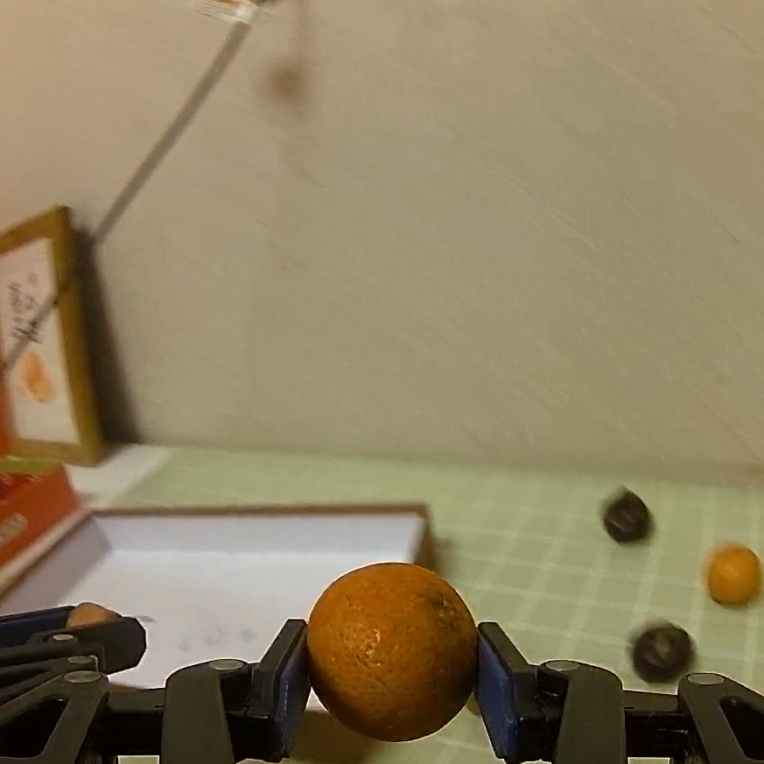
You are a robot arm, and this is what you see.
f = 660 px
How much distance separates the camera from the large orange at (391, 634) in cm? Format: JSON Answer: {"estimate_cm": 11.8}
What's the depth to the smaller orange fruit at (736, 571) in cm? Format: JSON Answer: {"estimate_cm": 37.2}
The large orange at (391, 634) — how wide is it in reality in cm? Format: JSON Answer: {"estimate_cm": 3.2}
